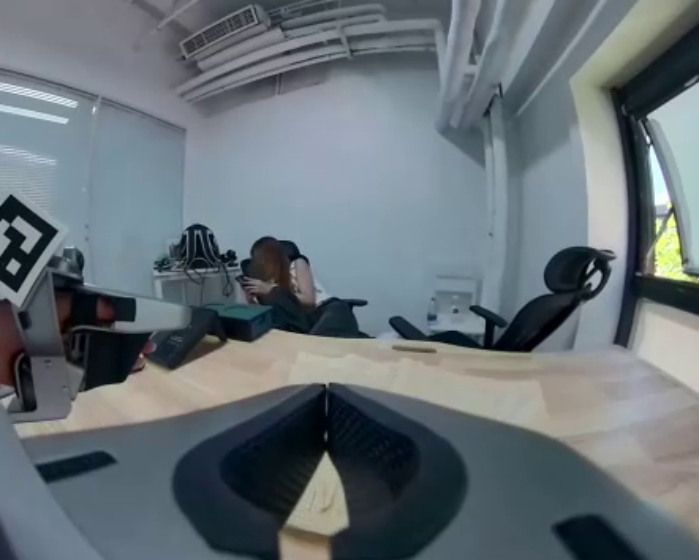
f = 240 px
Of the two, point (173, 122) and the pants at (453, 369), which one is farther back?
point (173, 122)

